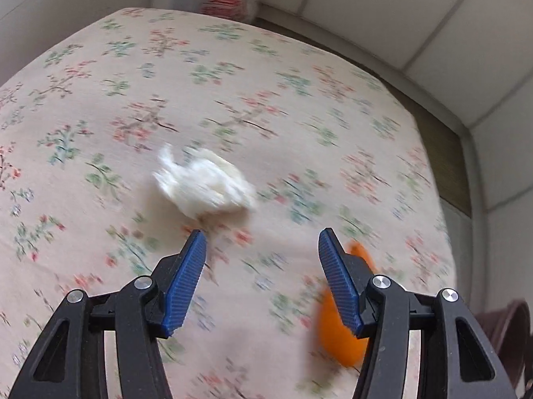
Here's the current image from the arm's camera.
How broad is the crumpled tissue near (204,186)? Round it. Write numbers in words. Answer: five centimetres
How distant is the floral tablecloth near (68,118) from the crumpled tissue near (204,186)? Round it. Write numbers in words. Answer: fifteen centimetres
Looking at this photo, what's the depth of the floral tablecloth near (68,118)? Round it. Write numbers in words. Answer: sixteen centimetres
